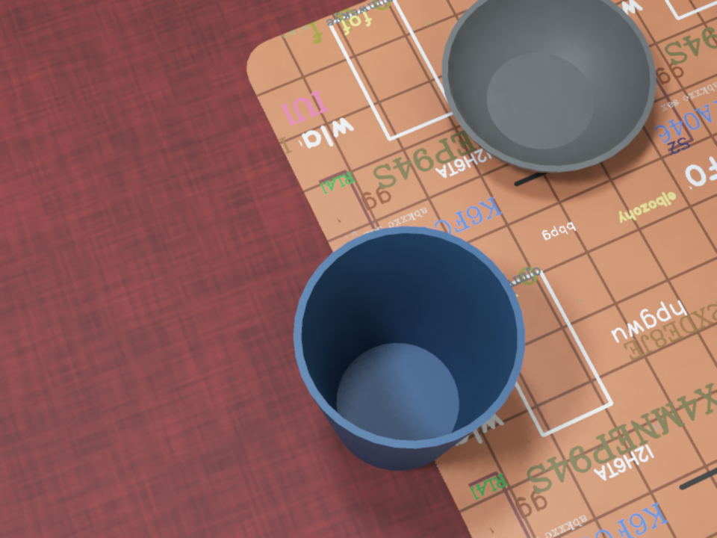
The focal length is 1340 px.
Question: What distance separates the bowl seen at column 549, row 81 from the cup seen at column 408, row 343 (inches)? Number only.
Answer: 6.1

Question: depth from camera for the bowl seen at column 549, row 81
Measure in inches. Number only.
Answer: 26.5

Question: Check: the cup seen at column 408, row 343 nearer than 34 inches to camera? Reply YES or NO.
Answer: YES

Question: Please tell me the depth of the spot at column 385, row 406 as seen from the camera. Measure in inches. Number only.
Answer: 24.2

